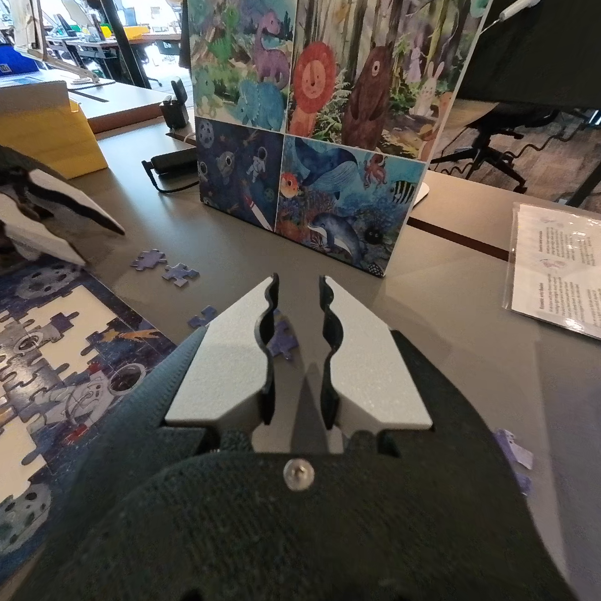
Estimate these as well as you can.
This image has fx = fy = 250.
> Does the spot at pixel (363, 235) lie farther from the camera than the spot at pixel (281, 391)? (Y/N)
Y
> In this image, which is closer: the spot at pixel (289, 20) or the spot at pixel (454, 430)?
Looks like the spot at pixel (454, 430).
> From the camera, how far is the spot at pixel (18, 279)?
Somewhere near 29.1 cm.
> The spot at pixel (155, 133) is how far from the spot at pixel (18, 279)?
About 51.8 cm apart.
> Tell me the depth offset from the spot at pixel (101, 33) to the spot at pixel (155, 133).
That's about -249.1 cm.
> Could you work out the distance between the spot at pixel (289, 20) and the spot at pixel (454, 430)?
~32.8 cm
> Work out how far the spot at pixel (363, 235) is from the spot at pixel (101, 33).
~500.0 cm
